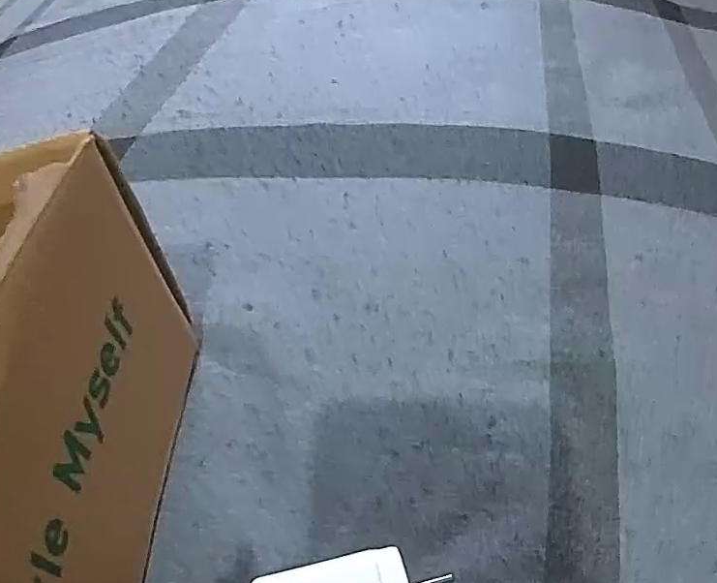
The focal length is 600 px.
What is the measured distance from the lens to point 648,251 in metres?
0.274

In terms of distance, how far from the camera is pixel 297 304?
0.884ft

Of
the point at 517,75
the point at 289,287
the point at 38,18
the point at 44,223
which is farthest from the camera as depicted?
the point at 38,18

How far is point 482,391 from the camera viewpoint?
0.750ft

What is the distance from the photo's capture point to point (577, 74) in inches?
15.50

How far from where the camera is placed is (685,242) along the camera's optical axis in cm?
27.7

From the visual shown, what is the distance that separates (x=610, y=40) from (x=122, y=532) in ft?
1.577

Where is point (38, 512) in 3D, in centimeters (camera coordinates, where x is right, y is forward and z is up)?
(-8.9, 13.8, -5.5)

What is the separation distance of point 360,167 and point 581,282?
5.44 inches

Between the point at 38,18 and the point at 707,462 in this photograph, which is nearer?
the point at 707,462

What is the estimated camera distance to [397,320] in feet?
0.844

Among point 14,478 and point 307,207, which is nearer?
point 14,478

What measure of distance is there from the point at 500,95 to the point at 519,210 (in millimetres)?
119

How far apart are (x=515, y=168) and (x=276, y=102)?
169 mm

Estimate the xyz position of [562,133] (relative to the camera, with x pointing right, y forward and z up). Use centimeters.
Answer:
(12.1, 34.3, 10.2)

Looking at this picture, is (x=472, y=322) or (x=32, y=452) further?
(x=472, y=322)

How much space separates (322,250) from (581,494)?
0.165 meters

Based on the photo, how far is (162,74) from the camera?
45.5 centimetres

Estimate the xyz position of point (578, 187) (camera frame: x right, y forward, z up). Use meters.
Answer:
(0.117, 0.308, 0.061)

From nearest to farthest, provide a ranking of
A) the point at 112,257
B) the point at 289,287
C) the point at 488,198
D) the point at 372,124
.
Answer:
the point at 112,257 < the point at 289,287 < the point at 488,198 < the point at 372,124

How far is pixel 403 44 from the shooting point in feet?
1.435

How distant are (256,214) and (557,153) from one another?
0.172 meters

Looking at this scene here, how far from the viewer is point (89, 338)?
0.570ft
